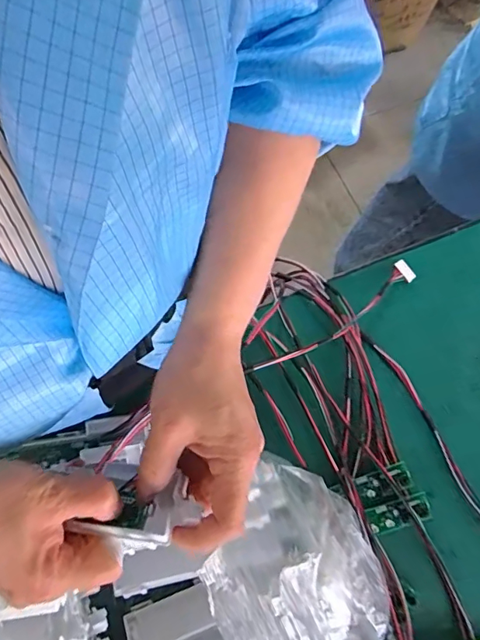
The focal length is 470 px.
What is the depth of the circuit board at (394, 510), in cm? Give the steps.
Edge pixels: (369, 523), (429, 503)
Physical span ≈ 5.9 cm
Apparent span = √((429 − 369)² + (523 − 503)²) = 63 px
Distance from the camera = focal length × physical span / apparent span = 470 × 5.9 / 63 = 44.0 cm
